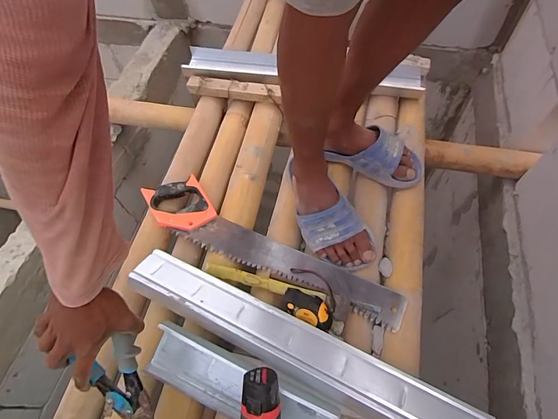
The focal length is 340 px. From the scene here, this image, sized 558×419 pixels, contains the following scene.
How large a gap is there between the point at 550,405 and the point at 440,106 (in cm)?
101.9

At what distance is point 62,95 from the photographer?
0.224 metres

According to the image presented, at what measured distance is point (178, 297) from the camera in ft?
1.850

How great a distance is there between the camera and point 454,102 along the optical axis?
1275mm

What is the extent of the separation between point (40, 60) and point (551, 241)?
2.679ft

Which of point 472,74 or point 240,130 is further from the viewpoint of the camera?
point 472,74

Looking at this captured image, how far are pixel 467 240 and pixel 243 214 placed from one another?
710 millimetres

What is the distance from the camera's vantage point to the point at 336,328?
22.15 inches

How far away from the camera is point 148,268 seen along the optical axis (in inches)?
23.61

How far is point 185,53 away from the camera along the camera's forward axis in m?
1.308

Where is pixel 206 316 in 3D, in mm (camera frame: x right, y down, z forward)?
(-116, 170, 537)

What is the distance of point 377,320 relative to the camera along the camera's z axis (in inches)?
22.63

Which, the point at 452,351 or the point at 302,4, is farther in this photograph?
the point at 452,351

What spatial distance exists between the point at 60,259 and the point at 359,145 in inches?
21.83

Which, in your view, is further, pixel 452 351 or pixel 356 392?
pixel 452 351

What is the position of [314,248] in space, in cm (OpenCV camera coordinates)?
(6.7, 7.4, 63.0)

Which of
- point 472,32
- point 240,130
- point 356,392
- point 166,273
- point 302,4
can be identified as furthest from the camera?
point 472,32

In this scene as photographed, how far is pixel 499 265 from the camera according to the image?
30.28 inches

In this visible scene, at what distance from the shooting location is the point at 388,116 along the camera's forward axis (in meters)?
0.791

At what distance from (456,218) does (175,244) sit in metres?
0.937

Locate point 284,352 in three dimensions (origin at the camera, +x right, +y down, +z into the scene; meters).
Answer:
(0.008, 0.223, 0.526)

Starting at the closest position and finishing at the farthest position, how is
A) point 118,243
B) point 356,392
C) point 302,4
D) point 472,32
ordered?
point 302,4 < point 118,243 < point 356,392 < point 472,32

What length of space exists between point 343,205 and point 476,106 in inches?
31.99
